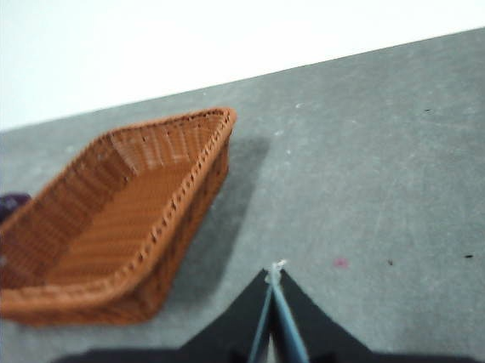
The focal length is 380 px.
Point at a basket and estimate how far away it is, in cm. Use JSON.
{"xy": [92, 252], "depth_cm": 38.3}
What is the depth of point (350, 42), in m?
0.683
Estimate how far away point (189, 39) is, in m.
0.720
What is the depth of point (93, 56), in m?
0.767
